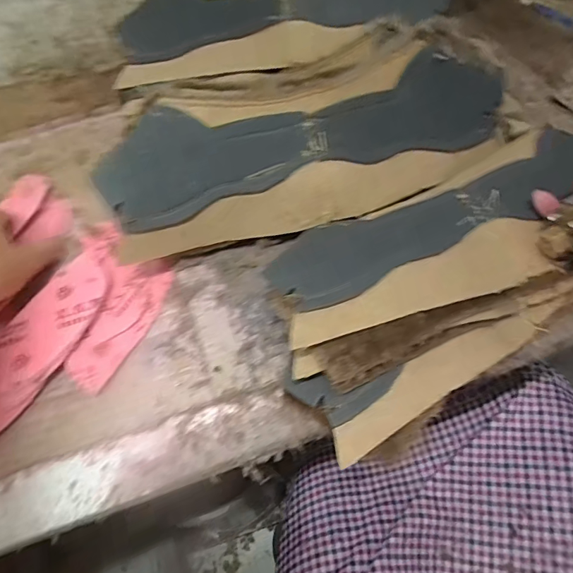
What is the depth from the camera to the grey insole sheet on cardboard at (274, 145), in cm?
37.2
